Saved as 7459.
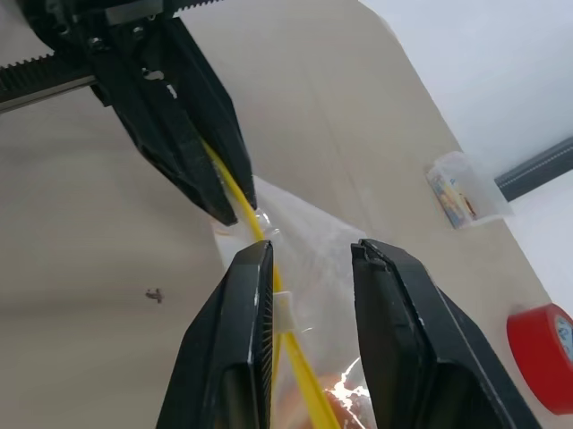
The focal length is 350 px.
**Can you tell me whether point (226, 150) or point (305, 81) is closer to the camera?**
point (226, 150)

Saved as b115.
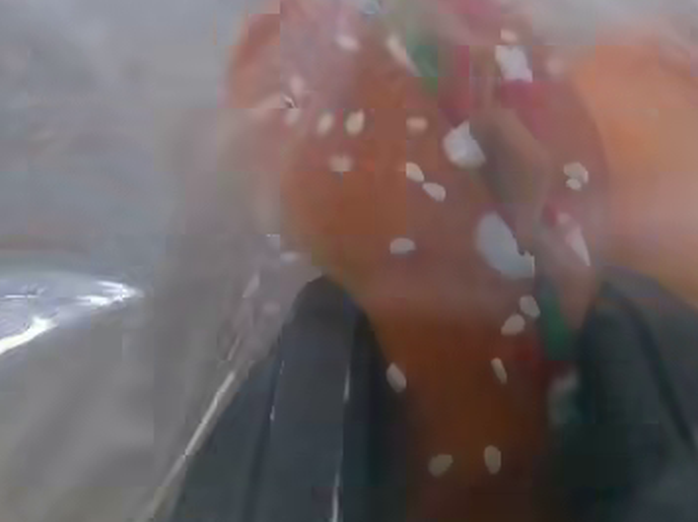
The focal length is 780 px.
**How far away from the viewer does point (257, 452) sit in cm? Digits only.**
6.4

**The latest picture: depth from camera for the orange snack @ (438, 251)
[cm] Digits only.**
7.0

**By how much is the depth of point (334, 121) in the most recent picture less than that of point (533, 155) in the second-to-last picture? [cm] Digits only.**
66.9

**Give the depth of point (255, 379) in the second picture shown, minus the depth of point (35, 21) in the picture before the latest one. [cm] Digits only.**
-5.0

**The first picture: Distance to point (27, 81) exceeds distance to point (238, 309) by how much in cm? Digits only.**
5.5

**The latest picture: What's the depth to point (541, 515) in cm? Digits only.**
7.3

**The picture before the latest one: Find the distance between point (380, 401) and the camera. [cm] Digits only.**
6.9

